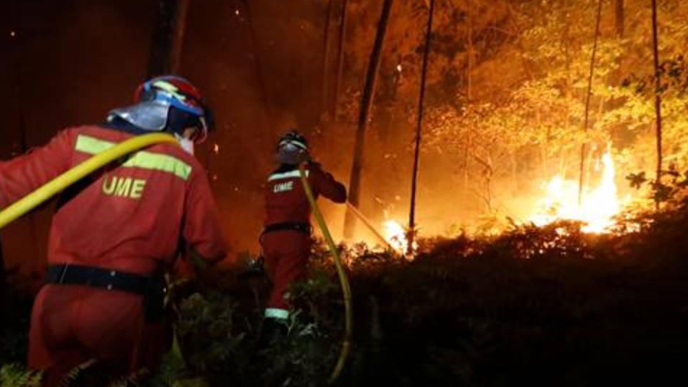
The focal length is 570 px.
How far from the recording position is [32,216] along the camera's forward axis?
17.0 meters

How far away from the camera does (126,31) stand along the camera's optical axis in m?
20.5

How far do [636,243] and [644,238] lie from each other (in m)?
0.19

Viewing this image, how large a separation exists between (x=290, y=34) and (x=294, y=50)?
0.80 metres

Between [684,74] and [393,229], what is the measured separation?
9.18 m

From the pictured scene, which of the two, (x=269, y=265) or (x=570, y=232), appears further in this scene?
(x=570, y=232)

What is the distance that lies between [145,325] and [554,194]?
1744cm

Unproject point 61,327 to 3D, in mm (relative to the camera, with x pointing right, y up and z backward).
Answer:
(-1428, -676, -2832)

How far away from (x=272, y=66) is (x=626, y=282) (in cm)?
2267

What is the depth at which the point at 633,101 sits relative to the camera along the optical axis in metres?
12.1

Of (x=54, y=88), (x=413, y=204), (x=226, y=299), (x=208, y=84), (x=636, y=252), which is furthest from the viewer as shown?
(x=208, y=84)

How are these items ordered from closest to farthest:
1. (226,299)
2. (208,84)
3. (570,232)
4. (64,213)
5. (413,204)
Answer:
1. (64,213)
2. (226,299)
3. (570,232)
4. (413,204)
5. (208,84)

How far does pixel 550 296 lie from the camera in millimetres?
6118

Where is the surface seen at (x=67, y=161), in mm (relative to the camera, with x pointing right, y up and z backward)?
(-1420, 164, -2877)

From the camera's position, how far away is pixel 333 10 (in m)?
25.3

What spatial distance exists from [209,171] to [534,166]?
577 inches

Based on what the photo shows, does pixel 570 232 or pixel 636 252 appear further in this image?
pixel 570 232

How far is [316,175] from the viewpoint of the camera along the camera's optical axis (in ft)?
21.7

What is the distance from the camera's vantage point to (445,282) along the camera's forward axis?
770 centimetres

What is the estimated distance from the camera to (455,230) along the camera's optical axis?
1744 cm

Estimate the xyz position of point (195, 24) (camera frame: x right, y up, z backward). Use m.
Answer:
(-6.30, 7.17, -23.87)

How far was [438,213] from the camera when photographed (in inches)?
1078

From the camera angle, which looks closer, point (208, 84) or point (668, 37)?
point (668, 37)
